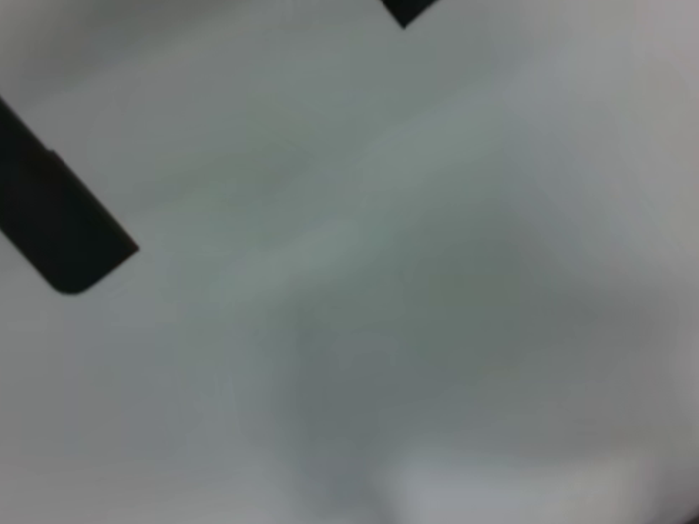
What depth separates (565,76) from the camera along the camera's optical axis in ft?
0.675

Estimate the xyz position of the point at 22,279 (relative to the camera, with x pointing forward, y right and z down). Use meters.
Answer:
(0.215, -0.081, 0.004)

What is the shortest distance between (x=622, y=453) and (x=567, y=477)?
0.047 feet

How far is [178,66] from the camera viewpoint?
21.2cm

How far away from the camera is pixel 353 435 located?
0.688 ft

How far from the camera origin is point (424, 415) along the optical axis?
20.9 centimetres

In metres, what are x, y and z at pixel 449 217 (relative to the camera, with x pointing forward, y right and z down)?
(0.208, 0.024, -0.011)

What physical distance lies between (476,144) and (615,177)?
0.034 metres

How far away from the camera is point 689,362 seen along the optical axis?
20.4cm

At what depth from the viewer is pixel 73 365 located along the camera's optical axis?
21.4 centimetres

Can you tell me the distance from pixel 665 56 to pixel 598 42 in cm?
1.6

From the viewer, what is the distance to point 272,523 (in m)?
0.211

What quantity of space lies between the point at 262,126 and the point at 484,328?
0.073 metres

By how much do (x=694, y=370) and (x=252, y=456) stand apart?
107 millimetres

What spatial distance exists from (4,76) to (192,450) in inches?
4.08

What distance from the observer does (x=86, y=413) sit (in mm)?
214

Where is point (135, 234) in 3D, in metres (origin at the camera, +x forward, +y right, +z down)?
(0.213, -0.053, -0.007)

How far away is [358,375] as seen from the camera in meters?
0.210
